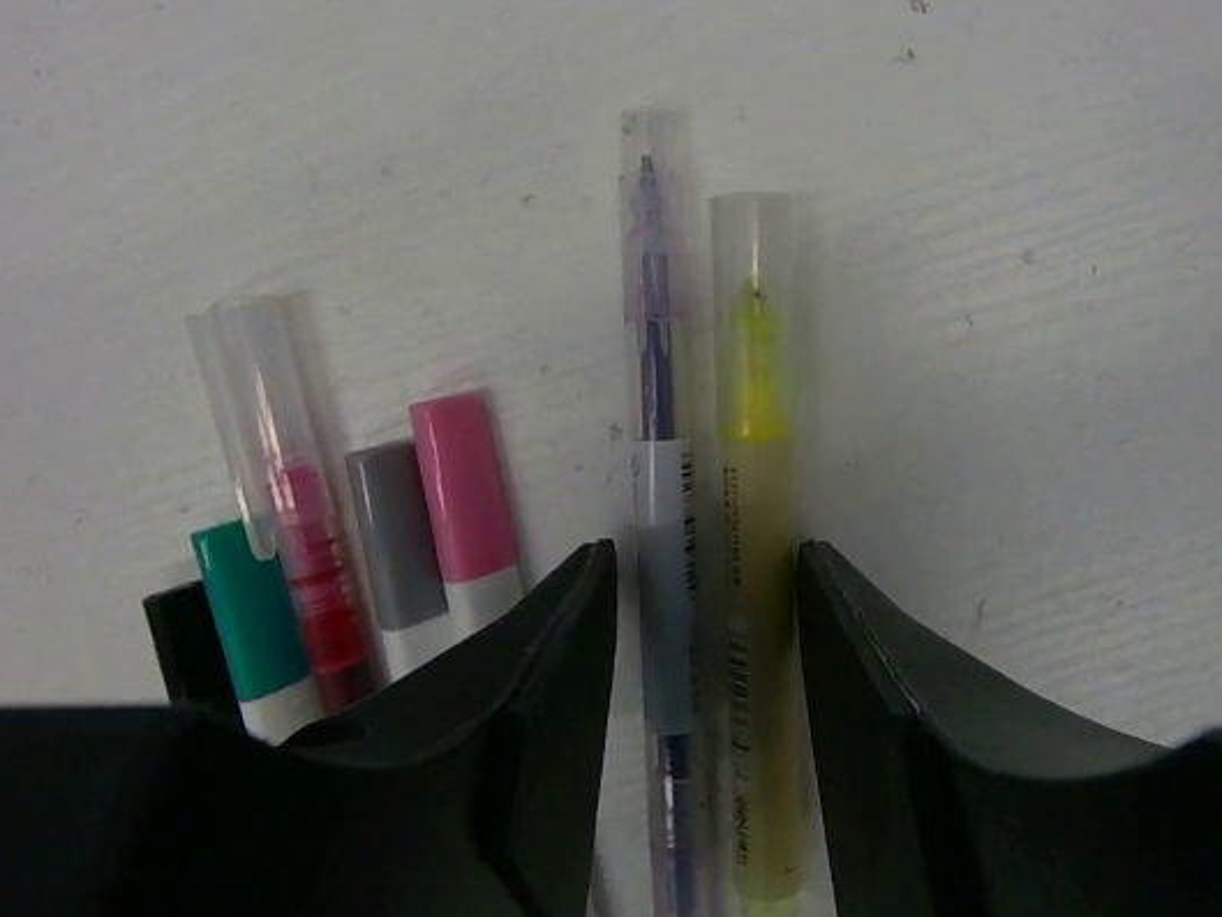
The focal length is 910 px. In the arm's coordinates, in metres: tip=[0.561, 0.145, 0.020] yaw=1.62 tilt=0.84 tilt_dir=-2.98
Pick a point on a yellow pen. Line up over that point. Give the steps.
Yellow pen: pixel (754, 430)
Spot straight below the gripper: (705, 527)
Error right in the picture ~ 0.008 m
Error up in the picture ~ 0.016 m
Picture right, in the arm's axes = (cos(yaw), sin(yaw)) = (cos(1.62), sin(1.62)) = (-0.049, 0.999)
Picture up, in the arm's axes = (-sin(yaw), cos(yaw)) = (-0.999, -0.049)
Move = error right * picture right + error up * picture up = 0.008 * (-0.049, 0.999) + 0.016 * (-0.999, -0.049) = (-0.016, 0.007) m
Target = tip + move = (0.561, 0.145) + (-0.016, 0.007) = (0.545, 0.152) m
Distance to move = sqrt((-0.016)**2 + 0.007**2) = 0.017 m
Lined up already (within 0.02 m)? 0.017 < 0.02, so yes
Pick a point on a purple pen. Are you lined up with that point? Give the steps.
Purple pen: pixel (654, 430)
Spot straight below the gripper: (705, 527)
Error right in the picture ~ -0.008 m
Error up in the picture ~ 0.015 m
Picture right, in the arm's axes = (cos(yaw), sin(yaw)) = (cos(1.62), sin(1.62)) = (-0.049, 0.999)
Picture up, in the arm's axes = (-sin(yaw), cos(yaw)) = (-0.999, -0.049)
Move = error right * picture right + error up * picture up = -0.008 * (-0.049, 0.999) + 0.015 * (-0.999, -0.049) = (-0.015, -0.009) m
Target = tip + move = (0.561, 0.145) + (-0.015, -0.009) = (0.546, 0.136) m
Distance to move = sqrt((-0.015)**2 + (-0.009)**2) = 0.017 m
Lined up (within 0.02 m)? 0.017 < 0.02, so yes
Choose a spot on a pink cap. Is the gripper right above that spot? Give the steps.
Pink cap: pixel (460, 481)
Spot straight below the gripper: (705, 527)
Error right in the picture ~ -0.040 m
Error up in the picture ~ 0.007 m
Picture right, in the arm's axes = (cos(yaw), sin(yaw)) = (cos(1.62), sin(1.62)) = (-0.049, 0.999)
Picture up, in the arm's axes = (-sin(yaw), cos(yaw)) = (-0.999, -0.049)
Move = error right * picture right + error up * picture up = -0.040 * (-0.049, 0.999) + 0.007 * (-0.999, -0.049) = (-0.005, -0.040) m
Target = tip + move = (0.561, 0.145) + (-0.005, -0.040) = (0.556, 0.105) m
Distance to move = sqrt((-0.005)**2 + (-0.040)**2) = 0.040 m
Lined up (within 0.02 m)? 0.040 >= 0.02, so no
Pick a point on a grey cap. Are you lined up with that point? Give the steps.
Grey cap: pixel (398, 534)
Spot straight below the gripper: (705, 527)
Error right in the picture ~ -0.051 m
Error up in the picture ~ -0.001 m
Picture right, in the arm's axes = (cos(yaw), sin(yaw)) = (cos(1.62), sin(1.62)) = (-0.049, 0.999)
Picture up, in the arm's axes = (-sin(yaw), cos(yaw)) = (-0.999, -0.049)
Move = error right * picture right + error up * picture up = -0.051 * (-0.049, 0.999) + (-0.001) * (-0.999, -0.049) = (0.003, -0.051) m
Target = tip + move = (0.561, 0.145) + (0.003, -0.051) = (0.564, 0.094) m
Distance to move = sqrt(0.003**2 + (-0.051)**2) = 0.051 m
Lined up (within 0.02 m)? 0.051 >= 0.02, so no
